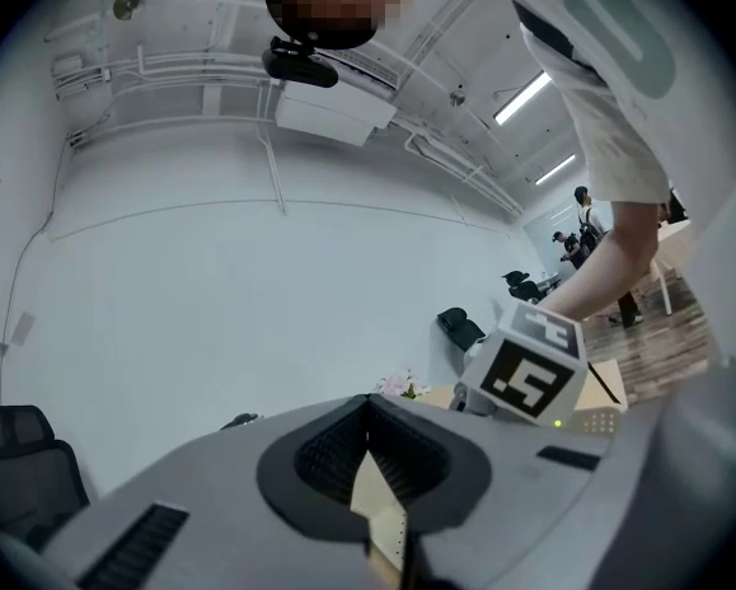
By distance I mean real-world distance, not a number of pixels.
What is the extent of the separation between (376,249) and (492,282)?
1.81 metres

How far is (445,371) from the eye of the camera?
1.34 meters

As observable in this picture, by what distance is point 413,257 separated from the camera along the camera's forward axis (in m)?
1.62

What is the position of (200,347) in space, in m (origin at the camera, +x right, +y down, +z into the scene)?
(-0.748, 0.232, 0.668)

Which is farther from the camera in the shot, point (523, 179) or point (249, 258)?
point (523, 179)

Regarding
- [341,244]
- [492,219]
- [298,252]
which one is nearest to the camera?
[298,252]

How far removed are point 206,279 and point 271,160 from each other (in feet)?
3.34

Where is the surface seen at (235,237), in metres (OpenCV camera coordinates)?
(-0.741, -0.333, 0.929)

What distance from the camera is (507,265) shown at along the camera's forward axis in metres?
2.91

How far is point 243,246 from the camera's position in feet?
3.08

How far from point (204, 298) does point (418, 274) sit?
4.836 ft

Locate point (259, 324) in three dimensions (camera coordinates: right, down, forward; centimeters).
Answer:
(-52.7, 14.4, 85.2)

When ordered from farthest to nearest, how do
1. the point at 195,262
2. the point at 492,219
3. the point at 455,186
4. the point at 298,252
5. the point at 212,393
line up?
1. the point at 492,219
2. the point at 455,186
3. the point at 298,252
4. the point at 195,262
5. the point at 212,393

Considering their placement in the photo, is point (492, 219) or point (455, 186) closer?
point (455, 186)

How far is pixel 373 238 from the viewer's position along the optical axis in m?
1.45

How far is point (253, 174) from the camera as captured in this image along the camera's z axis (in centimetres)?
111.6

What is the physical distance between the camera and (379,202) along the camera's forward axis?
166.6 centimetres

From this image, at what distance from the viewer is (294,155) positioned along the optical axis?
138.0cm

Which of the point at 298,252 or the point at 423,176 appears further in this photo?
the point at 423,176

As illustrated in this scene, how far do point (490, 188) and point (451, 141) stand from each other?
1086mm

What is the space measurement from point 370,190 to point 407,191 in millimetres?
571

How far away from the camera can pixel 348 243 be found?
131.4 centimetres

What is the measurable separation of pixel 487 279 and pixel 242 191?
2687 mm
